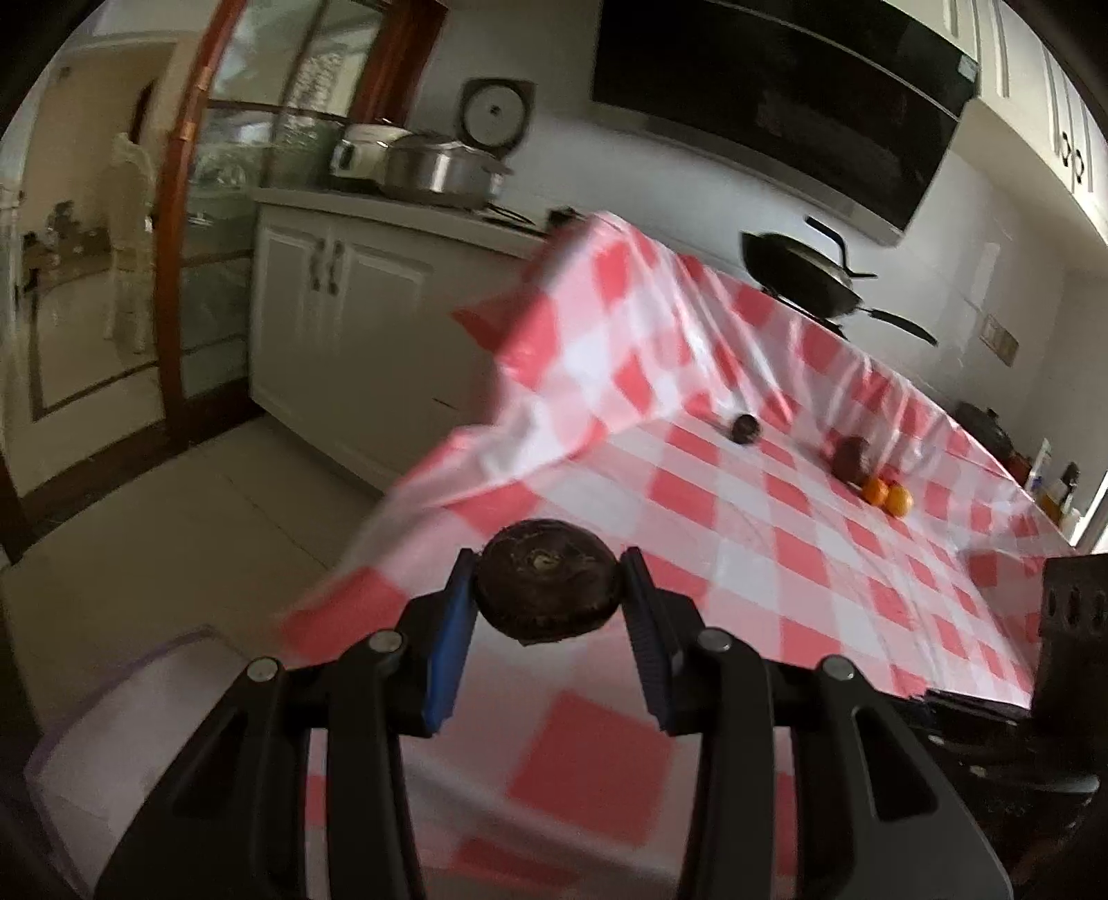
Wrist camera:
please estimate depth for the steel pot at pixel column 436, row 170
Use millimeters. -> about 813 millimeters
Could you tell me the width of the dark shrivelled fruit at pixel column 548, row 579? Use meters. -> about 0.037 meters
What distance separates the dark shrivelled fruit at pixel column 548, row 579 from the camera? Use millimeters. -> about 105 millimeters
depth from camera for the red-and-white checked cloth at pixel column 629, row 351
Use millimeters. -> about 373 millimeters
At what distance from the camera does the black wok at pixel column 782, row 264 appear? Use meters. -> about 0.672 meters
